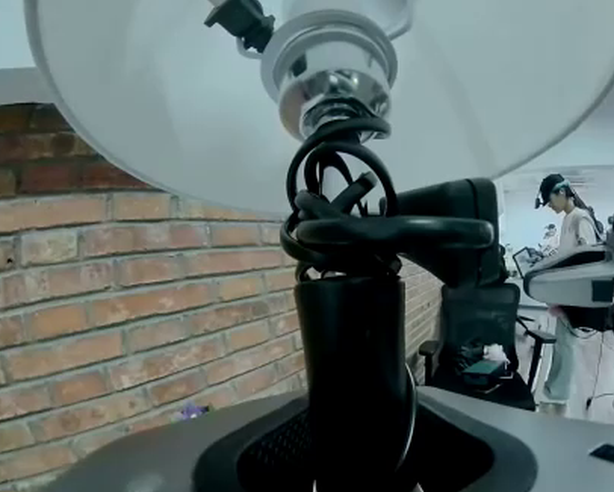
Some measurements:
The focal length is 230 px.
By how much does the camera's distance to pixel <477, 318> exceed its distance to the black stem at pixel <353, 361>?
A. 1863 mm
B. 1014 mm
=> B
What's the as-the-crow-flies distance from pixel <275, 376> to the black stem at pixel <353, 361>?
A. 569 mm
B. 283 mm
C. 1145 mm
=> A
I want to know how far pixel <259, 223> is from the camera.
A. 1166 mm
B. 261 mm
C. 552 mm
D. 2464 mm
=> C
